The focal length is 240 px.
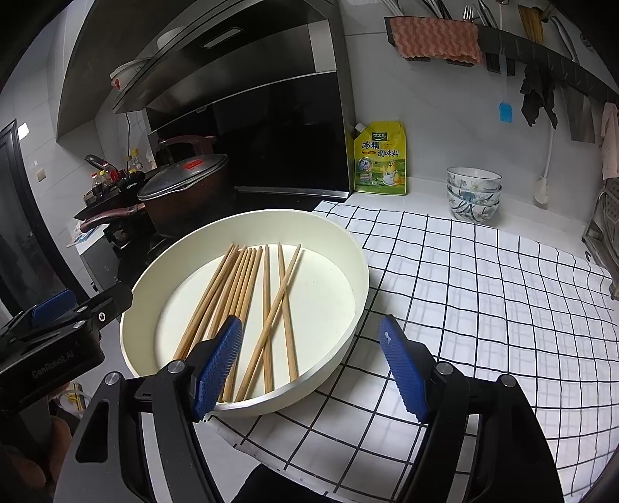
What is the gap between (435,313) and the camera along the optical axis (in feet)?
0.85

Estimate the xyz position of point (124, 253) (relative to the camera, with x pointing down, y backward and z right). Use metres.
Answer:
(-0.030, -0.519, -0.524)

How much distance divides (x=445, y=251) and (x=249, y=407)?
0.35 metres

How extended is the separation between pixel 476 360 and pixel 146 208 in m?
0.55

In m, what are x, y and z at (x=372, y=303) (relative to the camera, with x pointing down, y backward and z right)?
(0.049, -0.289, 0.077)

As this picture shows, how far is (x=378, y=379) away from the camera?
211mm

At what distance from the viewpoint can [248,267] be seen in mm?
330

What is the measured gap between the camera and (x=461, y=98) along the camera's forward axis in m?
0.33

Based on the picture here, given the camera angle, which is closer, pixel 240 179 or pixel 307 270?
pixel 307 270

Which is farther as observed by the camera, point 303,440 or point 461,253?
point 461,253

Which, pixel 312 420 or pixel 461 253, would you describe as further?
pixel 461 253

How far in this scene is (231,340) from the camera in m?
0.10

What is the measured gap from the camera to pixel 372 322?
0.27 meters

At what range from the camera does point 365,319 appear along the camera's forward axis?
271 millimetres

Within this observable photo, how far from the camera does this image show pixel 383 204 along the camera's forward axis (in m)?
0.49

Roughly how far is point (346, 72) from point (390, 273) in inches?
17.48

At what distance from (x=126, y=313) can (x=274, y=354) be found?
0.603ft
